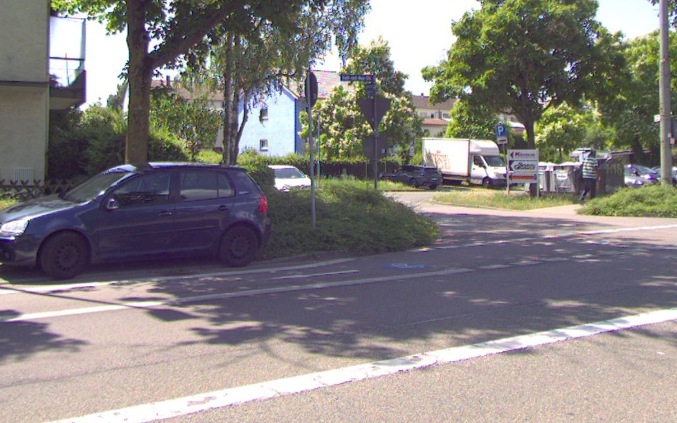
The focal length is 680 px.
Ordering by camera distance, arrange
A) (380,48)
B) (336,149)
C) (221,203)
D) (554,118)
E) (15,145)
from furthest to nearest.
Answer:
(554,118) > (336,149) > (380,48) > (15,145) > (221,203)

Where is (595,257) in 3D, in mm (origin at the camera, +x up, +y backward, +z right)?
(-622, -10422, 3727)

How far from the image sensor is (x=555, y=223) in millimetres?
16083

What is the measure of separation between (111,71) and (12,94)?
506 centimetres

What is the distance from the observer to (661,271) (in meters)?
8.96

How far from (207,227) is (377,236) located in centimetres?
352

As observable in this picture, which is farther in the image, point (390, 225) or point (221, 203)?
point (390, 225)

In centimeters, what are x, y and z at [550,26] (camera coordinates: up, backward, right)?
(676, -2600, 799)

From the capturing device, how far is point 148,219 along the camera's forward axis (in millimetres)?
9301

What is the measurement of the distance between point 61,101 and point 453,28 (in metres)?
15.7

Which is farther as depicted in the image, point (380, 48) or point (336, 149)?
point (336, 149)

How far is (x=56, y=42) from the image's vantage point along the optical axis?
1816 centimetres

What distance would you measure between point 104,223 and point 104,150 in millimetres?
7032

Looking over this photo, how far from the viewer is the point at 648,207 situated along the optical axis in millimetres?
21510

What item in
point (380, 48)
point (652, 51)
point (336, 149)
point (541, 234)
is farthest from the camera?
point (336, 149)

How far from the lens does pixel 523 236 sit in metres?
13.3

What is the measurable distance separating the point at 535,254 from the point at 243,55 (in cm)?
1037

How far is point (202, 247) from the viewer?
32.4 ft

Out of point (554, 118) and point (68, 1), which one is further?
point (554, 118)

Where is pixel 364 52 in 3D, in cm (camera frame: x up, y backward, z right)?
(1026, -4504, 170)

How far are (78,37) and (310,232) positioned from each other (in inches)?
430

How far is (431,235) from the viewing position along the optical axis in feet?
46.3

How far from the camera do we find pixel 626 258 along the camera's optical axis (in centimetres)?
1031
